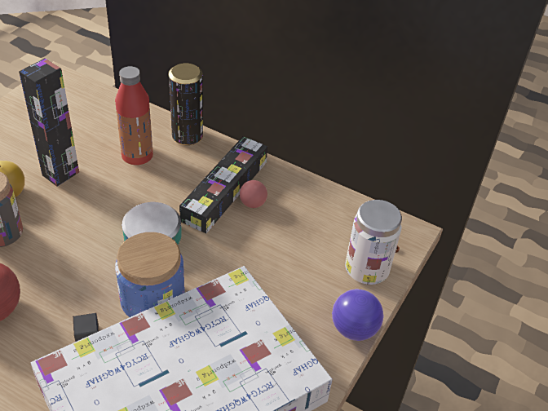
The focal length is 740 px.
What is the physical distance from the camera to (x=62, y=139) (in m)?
1.102

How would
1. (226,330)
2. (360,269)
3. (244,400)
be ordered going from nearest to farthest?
(244,400) → (226,330) → (360,269)

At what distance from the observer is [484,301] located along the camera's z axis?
2.180m

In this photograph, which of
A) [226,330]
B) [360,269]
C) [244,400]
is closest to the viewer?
[244,400]

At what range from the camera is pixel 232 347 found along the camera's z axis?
898 mm

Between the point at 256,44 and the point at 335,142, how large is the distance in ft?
0.761

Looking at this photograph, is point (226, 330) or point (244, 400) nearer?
point (244, 400)

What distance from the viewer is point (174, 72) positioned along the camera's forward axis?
45.32 inches

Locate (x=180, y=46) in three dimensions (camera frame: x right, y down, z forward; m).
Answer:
(-0.182, -0.311, 1.434)

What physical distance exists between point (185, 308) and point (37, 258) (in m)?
0.256

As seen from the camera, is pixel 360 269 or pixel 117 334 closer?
pixel 117 334

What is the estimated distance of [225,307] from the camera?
3.082ft

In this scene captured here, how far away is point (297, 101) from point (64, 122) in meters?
0.458

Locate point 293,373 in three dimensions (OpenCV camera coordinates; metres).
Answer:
(0.024, 0.199, 0.879)

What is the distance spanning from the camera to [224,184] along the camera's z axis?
112.1cm

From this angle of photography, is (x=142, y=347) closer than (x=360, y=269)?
Yes

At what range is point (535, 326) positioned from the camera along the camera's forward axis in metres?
2.128

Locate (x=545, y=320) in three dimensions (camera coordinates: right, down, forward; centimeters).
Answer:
(77.7, 32.9, 214.6)

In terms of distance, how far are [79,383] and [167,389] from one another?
0.103m

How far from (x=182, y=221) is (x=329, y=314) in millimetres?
266

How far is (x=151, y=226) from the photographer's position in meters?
1.054

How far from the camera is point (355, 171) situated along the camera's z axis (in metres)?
1.402

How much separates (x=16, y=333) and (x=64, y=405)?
17.1 centimetres
